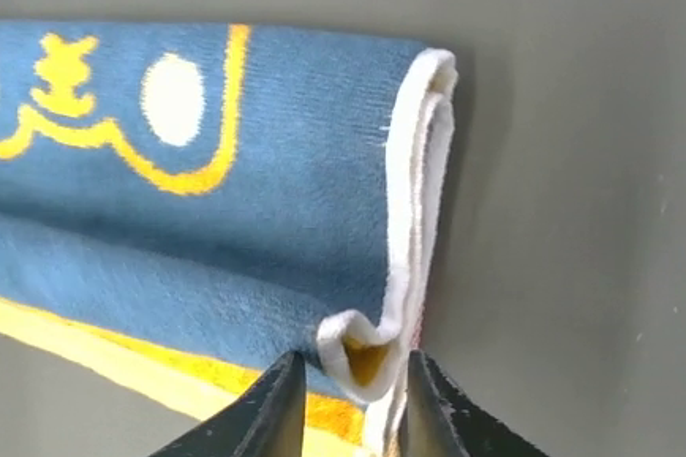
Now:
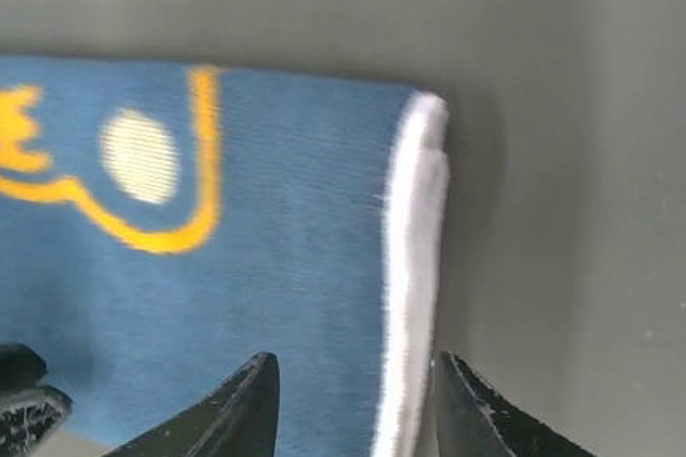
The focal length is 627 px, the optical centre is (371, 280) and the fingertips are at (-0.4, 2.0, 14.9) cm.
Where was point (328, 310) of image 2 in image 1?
[331, 246]
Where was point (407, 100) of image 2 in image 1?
[419, 50]
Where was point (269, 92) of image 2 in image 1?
[295, 37]
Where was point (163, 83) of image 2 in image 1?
[202, 30]
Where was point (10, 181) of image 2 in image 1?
[61, 125]
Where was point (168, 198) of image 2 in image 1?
[194, 138]
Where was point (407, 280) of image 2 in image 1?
[407, 214]
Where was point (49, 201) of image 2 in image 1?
[91, 145]
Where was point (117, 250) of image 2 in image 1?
[146, 192]
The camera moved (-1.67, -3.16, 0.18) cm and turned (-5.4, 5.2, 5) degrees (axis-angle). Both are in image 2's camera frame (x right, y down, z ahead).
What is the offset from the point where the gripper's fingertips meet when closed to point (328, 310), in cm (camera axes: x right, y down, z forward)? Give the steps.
Same point in image 1: (331, 246)
Lens distortion: small
With the camera's turn undone = (331, 246) rotated by (5.4, -5.2, -5) degrees = (267, 192)
Shift in y = 192 - 310 = -118 px
Pixels from centre = 192 - 280 = -88 px
Depth = (focal length * move down - pixels from centre * move ahead) / shift = (627 * (-3.16) - (-88) * 0.18) / (-118) = (-1981.32 - (-15.84)) / (-118) = -1965.48 / (-118) = 16.7 cm
Right of the camera = (x - centre x) * depth / focal length = (328 - 371) * 16.7 / 627 = -1.1 cm
Down from the camera = (y - centre y) * depth / focal length = (310 - 280) * 16.7 / 627 = 0.8 cm
From the fingertips = (right, down, depth) - fingertips = (-1.1, 0.8, 16.7) - (-0.4, 2.0, 14.9) = (-0.7, -1.2, 1.8) cm
Is that point where the fingertips would close? no
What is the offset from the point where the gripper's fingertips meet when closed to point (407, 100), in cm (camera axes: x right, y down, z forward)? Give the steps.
Same point in image 1: (419, 50)
Lens distortion: small
With the camera's turn undone = (419, 50) rotated by (5.4, -5.2, -5) degrees = (339, -20)
Shift in y = -20 - 100 = -120 px
Pixels from centre = -20 - 280 = -300 px
Depth = (focal length * move down - pixels from centre * move ahead) / shift = (627 * (-3.16) - (-300) * 0.18) / (-120) = (-1981.32 - (-54)) / (-120) = -1927.32 / (-120) = 16.1 cm
Right of the camera = (x - centre x) * depth / focal length = (407 - 371) * 16.1 / 627 = 0.9 cm
Down from the camera = (y - centre y) * depth / focal length = (100 - 280) * 16.1 / 627 = -4.6 cm
From the fingertips = (right, down, depth) - fingertips = (0.9, -4.6, 16.1) - (-0.4, 2.0, 14.9) = (1.3, -6.6, 1.2) cm
Is that point where the fingertips would close? no
